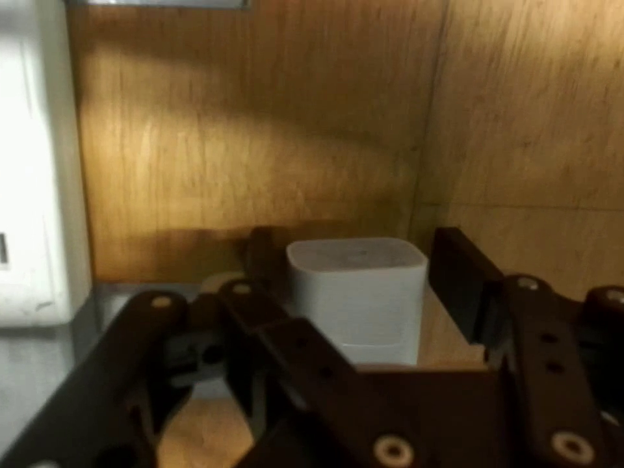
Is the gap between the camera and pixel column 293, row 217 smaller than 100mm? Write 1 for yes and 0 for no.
0
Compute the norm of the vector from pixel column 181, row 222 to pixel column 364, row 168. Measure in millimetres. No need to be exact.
approximately 65mm
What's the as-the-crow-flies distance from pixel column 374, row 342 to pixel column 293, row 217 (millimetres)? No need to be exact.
approximately 50mm
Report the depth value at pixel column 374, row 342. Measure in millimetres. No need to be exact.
approximately 149mm
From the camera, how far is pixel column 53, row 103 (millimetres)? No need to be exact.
approximately 120mm
